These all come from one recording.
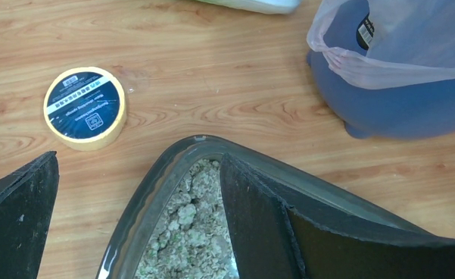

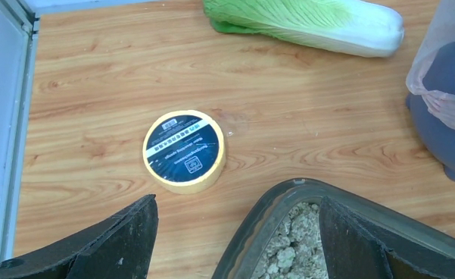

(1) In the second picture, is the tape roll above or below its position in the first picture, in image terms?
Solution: below
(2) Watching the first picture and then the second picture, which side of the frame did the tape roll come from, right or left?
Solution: left
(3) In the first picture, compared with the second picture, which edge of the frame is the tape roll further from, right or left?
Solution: right
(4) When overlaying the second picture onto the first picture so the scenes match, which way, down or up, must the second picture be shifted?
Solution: up
